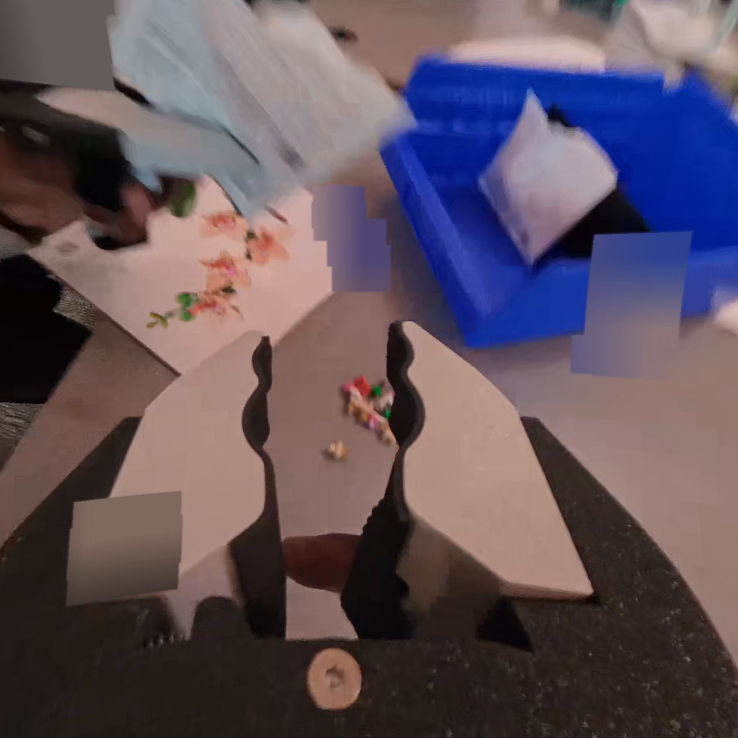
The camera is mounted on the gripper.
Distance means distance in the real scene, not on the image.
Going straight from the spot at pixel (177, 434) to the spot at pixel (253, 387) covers 0.8 in.
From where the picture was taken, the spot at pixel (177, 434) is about 3.3 in away.
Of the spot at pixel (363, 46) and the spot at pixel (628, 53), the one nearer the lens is the spot at pixel (363, 46).
